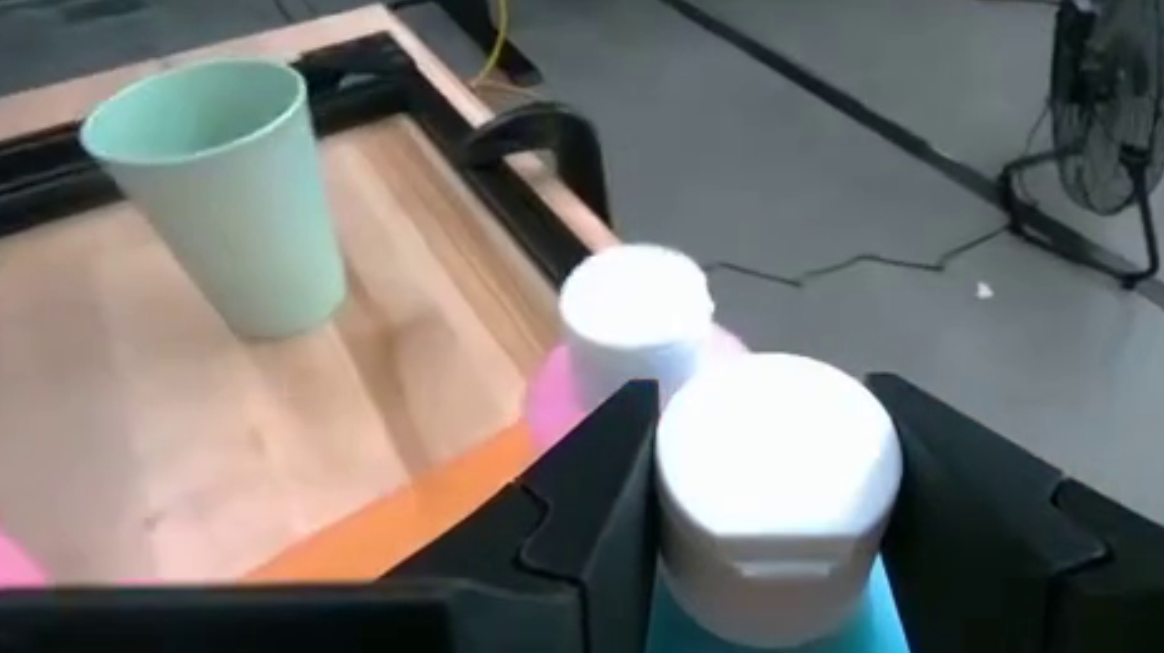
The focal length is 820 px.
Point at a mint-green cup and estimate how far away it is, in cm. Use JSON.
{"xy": [240, 232], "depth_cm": 32.5}
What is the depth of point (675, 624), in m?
0.096
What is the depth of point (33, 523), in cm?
29.9
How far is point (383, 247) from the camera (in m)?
0.419
